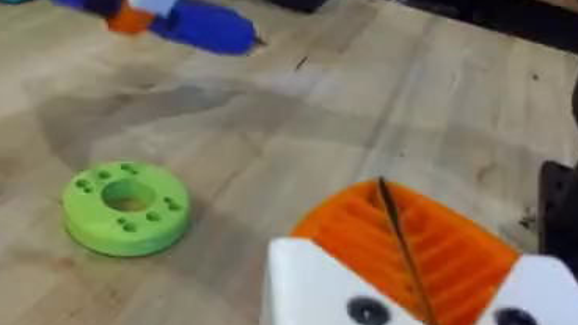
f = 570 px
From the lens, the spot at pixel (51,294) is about 0.334 m away.
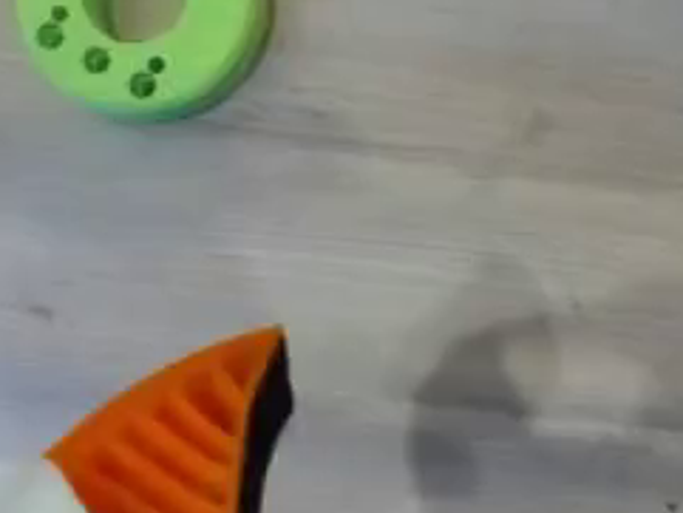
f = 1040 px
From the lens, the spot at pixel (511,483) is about 0.379 m away.
